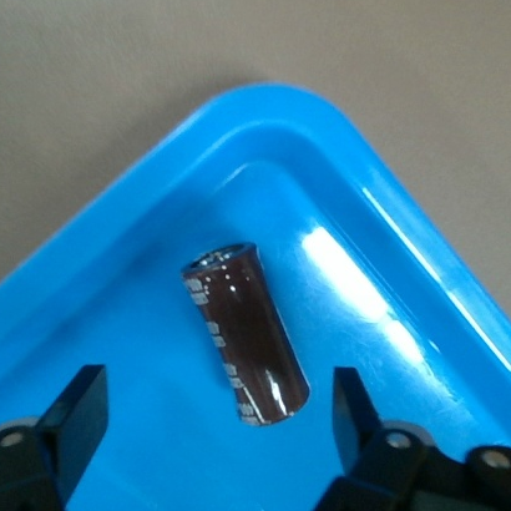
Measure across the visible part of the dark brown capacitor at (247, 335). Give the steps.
Physical span ≈ 2.5 cm
Opposite edges: (217, 347), (282, 322)
Apparent span = √((282 - 217)² + (347 - 322)²) = 70 px
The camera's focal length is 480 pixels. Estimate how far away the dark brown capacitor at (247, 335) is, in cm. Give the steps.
Depth = focal length × physical span / apparent span = 480 × 2.5 / 70 = 17.1 cm
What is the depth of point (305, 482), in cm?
20.3
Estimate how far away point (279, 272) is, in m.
0.193
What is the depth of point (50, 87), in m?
0.182
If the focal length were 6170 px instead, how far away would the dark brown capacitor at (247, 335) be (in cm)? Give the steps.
Depth = focal length × physical span / apparent span = 6170 × 2.5 / 70 = 220.4 cm
